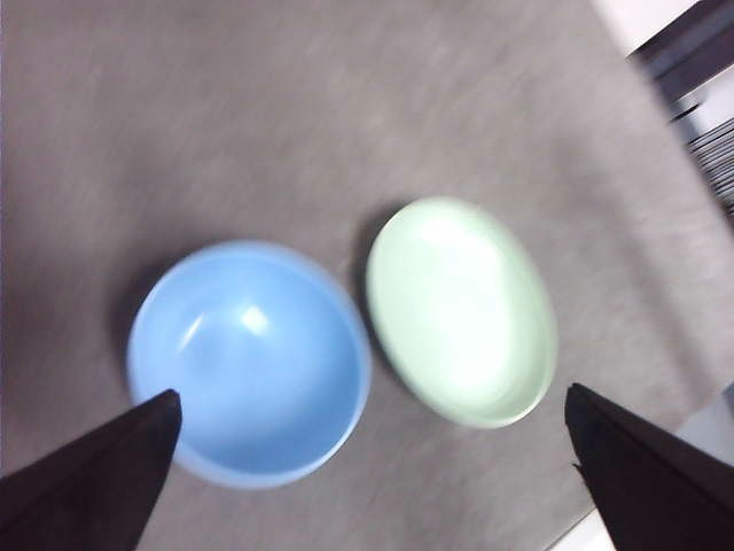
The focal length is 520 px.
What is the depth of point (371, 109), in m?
0.509
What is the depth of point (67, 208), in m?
0.320
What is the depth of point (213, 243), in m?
0.365
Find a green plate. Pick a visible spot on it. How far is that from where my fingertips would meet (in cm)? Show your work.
Where the fingertips would meet: pixel (379, 401), depth ≈ 12.3 cm
Green plate: pixel (460, 307), depth ≈ 47.1 cm
Ahead = object depth - fingertip depth = 47.1 - 12.3 = 34.8 cm
Right of the fingertips ≈ 7.6 cm
Down from the fingertips ≈ -0.2 cm
Straight-line distance = sqrt(ahead^2 + right^2 + down^2) = sqrt(34.8^2 + 7.6^2 + (-0.2)^2) = 35.6 cm
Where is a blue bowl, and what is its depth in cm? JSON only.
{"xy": [246, 327], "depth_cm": 34.6}
